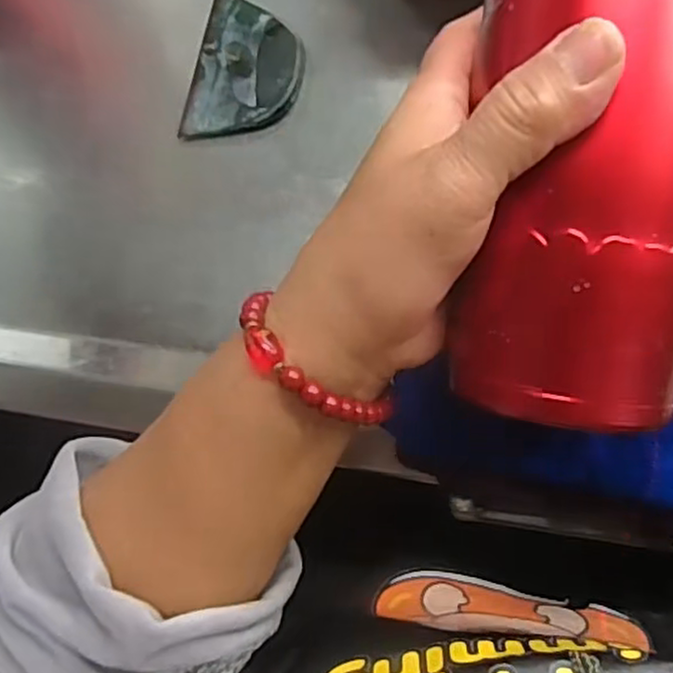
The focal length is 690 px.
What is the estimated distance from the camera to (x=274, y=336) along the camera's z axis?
0.212 metres

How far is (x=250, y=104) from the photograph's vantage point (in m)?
0.377

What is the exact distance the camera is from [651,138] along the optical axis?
0.649ft

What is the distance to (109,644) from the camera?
0.226 meters

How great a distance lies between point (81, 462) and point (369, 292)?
0.469 ft

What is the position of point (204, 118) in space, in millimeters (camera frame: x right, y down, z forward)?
(-69, -117, 386)

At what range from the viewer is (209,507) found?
0.237m

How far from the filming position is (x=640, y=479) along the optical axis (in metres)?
0.256

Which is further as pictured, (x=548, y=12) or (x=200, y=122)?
(x=200, y=122)

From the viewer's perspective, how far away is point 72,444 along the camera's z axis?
27.9 centimetres

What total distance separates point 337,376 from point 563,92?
104 mm

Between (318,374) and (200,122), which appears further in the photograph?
(200,122)

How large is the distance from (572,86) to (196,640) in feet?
0.683

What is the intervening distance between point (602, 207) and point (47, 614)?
0.714ft

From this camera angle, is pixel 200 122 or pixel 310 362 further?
pixel 200 122

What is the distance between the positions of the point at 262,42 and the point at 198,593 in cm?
28.1

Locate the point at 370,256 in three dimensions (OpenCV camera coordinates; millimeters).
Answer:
(11, -23, 197)

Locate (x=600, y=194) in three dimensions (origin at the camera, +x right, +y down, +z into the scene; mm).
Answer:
(78, -42, 198)

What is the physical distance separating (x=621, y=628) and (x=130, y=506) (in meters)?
0.228

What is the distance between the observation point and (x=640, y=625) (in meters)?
0.310

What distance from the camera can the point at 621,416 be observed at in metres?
0.211
